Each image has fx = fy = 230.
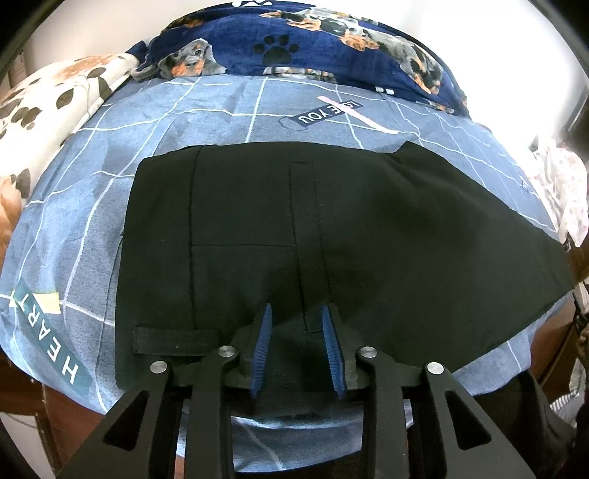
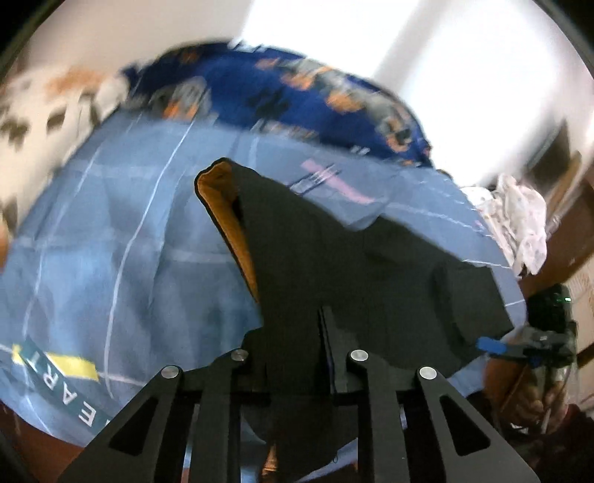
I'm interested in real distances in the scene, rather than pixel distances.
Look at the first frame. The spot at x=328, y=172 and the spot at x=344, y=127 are 14.2 centimeters apart.
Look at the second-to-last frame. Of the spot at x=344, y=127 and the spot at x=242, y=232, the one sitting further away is the spot at x=344, y=127.
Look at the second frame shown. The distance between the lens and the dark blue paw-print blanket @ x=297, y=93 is 36.3 centimeters.
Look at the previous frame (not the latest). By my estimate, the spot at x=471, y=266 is 15.3 centimeters from the camera.
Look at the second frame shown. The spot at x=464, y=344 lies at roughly 23.8 centimeters from the camera.
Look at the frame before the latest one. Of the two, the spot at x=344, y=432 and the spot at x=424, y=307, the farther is the spot at x=424, y=307.
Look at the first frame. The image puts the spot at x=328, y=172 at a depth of 15.9 centimeters.
